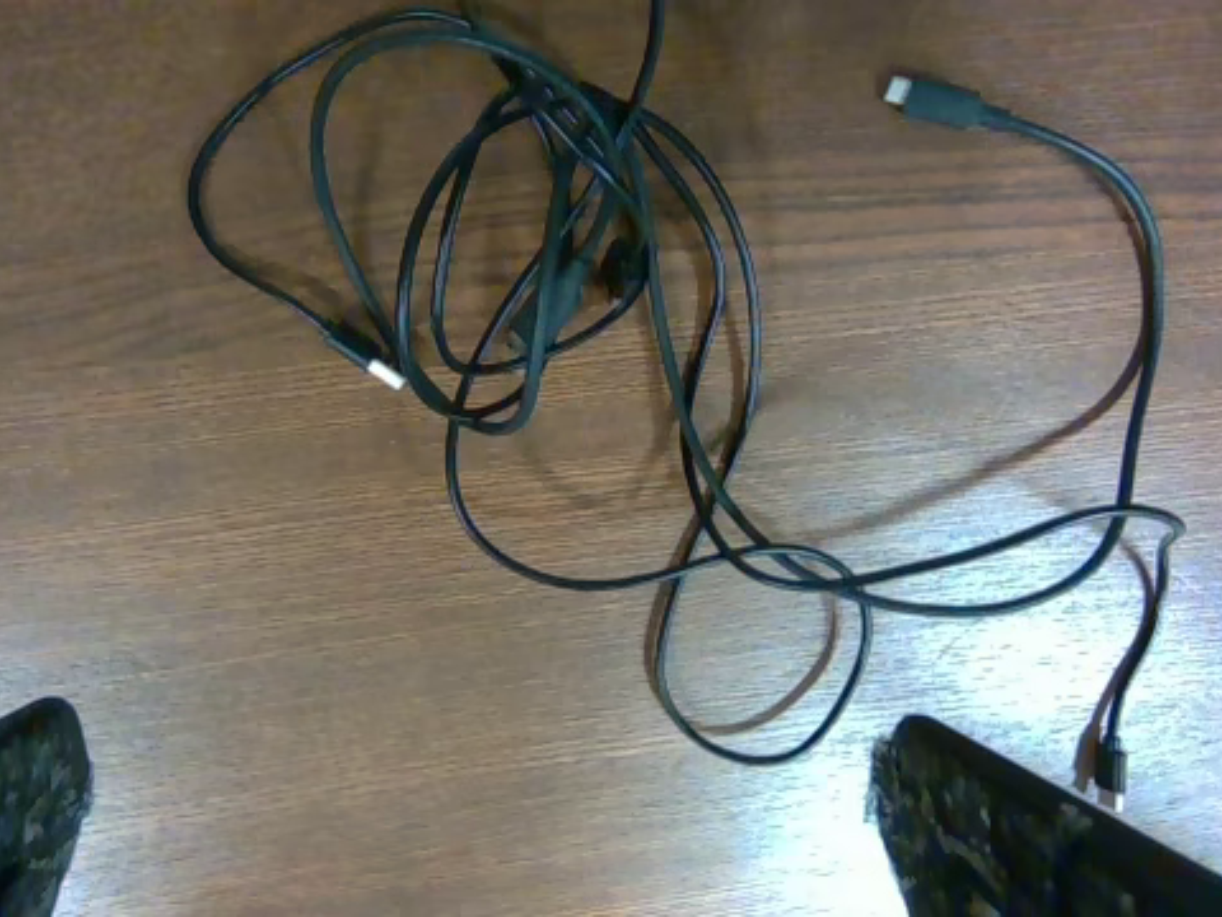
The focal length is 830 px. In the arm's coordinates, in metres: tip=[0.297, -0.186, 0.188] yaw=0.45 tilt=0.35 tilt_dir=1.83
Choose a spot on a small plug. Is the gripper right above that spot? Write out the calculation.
Small plug: at (1108, 750)
Spot straight below the gripper: (463, 495)
Error right in the image ≈ 0.253 m
Error up in the image ≈ -0.102 m
Image right, in the arm's axes = (cos(yaw), sin(yaw)) = (cos(0.45), sin(0.45)) = (0.900, 0.435)
Image up, in the arm's axes = (-sin(yaw), cos(yaw)) = (-0.435, 0.900)
Move = error right × image right + error up × image up = 0.253 × (0.900, 0.435) + (-0.102) × (-0.435, 0.900) = (0.272, 0.018) m
Goal = tip + move = (0.297, -0.186) + (0.272, 0.018) = (0.569, -0.168) m
Distance to move = √(0.272² + 0.018²) = 0.273 m
Lined up (within 0.02 m)? 0.273 ≥ 0.02, so no
